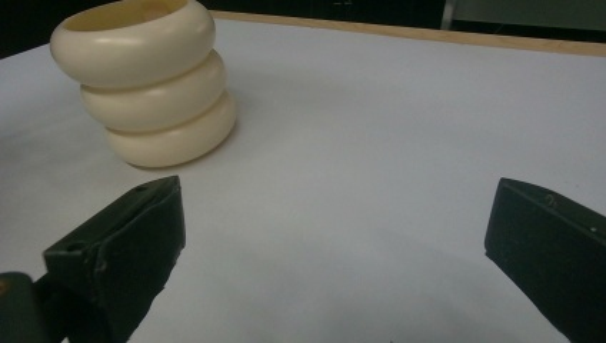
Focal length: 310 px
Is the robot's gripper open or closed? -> The gripper is open, with a wide gap between its two dark fingers.
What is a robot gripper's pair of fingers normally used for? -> They are normally used for grasping and holding objects.
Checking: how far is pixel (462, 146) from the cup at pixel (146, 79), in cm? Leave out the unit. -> 21.4
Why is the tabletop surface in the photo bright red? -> The tabletop surface isn't red; it is a plain whitish grey.
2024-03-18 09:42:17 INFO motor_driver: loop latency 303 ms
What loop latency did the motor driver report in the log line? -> 303 ms
